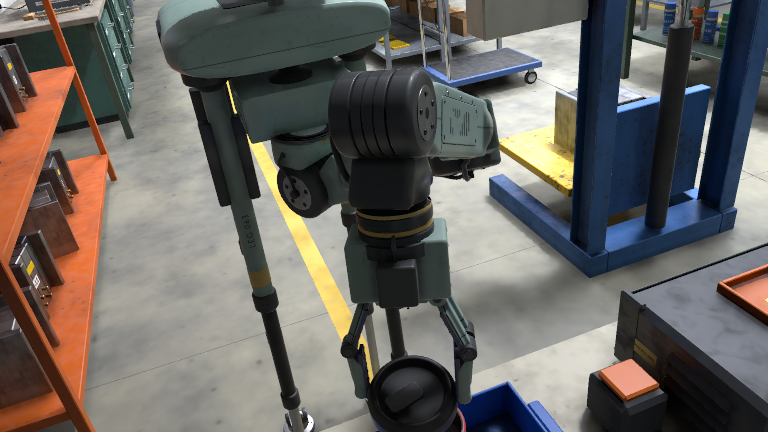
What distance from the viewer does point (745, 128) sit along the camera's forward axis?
2297 millimetres

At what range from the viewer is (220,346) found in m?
2.241

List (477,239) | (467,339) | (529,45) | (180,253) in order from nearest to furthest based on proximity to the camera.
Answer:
(467,339) < (477,239) < (180,253) < (529,45)

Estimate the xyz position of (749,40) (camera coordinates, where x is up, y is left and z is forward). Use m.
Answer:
(0.637, -1.326, 2.163)

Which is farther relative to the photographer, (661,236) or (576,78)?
(576,78)

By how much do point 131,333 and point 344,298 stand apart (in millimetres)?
855

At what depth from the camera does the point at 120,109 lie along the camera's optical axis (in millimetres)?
4179

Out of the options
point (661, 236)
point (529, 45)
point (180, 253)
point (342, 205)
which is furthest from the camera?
point (529, 45)

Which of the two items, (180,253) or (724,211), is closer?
(724,211)

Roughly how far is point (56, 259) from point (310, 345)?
1.243 metres

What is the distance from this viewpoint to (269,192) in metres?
3.303

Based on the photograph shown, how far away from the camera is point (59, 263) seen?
2545 millimetres

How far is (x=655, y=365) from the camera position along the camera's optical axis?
0.733 m

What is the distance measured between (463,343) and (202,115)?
983 millimetres

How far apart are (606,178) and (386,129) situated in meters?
1.905

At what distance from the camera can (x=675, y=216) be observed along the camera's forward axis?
2.469m

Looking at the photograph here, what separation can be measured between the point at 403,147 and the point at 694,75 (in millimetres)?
4348

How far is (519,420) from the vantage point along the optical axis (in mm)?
730

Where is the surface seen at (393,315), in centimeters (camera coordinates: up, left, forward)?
(-24.0, -2.3, 143.7)

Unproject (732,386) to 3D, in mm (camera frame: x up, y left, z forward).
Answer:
(-178, -363, 622)

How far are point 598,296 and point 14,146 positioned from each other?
228.9 centimetres

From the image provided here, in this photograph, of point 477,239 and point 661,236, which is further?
point 477,239

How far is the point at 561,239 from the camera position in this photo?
2458mm
